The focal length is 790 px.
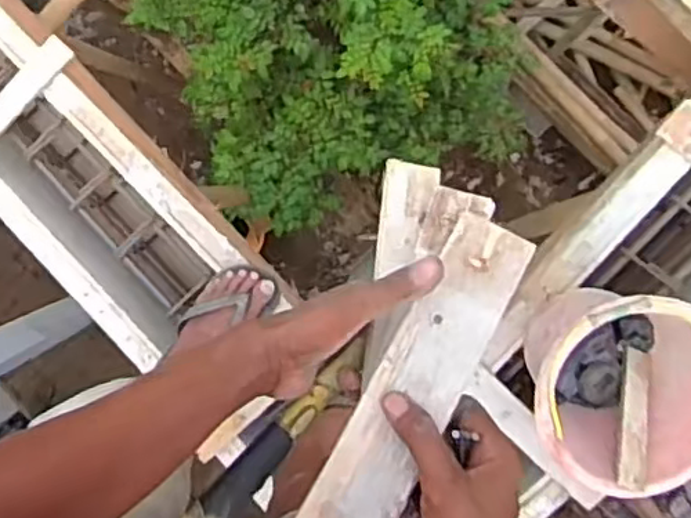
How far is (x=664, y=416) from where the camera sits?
1.248 meters

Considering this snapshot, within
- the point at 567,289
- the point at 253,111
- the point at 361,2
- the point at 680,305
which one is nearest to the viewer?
the point at 680,305

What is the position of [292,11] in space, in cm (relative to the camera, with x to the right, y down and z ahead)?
(-15.7, -73.8, 229.2)

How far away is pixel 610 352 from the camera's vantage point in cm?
124.5

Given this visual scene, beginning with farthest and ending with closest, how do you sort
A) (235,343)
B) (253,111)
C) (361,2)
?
(253,111), (361,2), (235,343)

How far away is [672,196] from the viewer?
51.73 inches

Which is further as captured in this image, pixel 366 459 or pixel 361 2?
pixel 361 2

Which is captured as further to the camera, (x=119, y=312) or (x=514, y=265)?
(x=119, y=312)

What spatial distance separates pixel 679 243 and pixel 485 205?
912mm

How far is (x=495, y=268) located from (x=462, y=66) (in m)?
2.176

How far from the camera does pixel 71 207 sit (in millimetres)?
1363

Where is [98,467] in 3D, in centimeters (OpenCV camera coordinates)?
(-14.2, 11.9, 45.1)

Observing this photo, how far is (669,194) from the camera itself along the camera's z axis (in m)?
1.310

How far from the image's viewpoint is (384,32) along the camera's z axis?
87.94 inches

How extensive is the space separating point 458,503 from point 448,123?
7.240 ft

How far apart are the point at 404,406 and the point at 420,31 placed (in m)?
1.850

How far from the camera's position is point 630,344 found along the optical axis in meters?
1.322

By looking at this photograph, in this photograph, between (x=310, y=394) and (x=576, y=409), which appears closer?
(x=310, y=394)

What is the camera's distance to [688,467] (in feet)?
3.974

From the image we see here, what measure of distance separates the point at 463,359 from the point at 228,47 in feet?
6.292

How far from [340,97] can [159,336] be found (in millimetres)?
1456

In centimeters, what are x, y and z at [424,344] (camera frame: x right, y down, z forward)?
(5.3, 5.7, 56.1)

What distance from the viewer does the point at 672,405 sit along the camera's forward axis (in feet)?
4.070
